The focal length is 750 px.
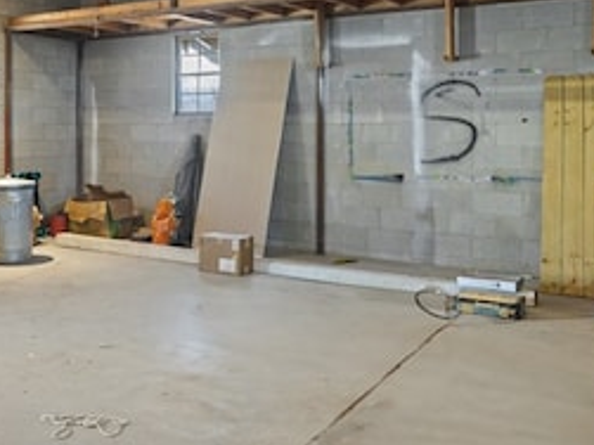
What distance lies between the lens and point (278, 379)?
154 inches

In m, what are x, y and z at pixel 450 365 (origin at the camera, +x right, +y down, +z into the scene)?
(0.76, 0.72, 4.33)

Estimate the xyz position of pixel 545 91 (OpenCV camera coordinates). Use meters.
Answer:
(1.95, -1.10, 6.56)

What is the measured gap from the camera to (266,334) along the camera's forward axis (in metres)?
4.69

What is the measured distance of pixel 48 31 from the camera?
26.0 feet

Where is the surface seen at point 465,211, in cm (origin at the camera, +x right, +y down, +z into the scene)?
(140, -13, 703)

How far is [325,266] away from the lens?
6529 millimetres

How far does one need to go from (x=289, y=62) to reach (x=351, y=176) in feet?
4.15

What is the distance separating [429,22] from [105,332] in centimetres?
417

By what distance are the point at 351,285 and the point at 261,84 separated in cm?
240

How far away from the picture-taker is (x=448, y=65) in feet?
22.8

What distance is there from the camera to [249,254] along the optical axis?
258 inches

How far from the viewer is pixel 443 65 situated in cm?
698

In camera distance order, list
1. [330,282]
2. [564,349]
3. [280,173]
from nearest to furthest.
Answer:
1. [564,349]
2. [330,282]
3. [280,173]

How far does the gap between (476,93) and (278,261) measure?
225cm

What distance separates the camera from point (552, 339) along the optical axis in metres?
4.97

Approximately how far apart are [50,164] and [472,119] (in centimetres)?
450

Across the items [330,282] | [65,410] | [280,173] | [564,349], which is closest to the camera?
[65,410]

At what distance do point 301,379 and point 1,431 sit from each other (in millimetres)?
1499

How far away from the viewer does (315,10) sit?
716 cm

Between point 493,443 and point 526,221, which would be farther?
point 526,221

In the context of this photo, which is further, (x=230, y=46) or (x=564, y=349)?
(x=230, y=46)

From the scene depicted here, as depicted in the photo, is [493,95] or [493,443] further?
[493,95]
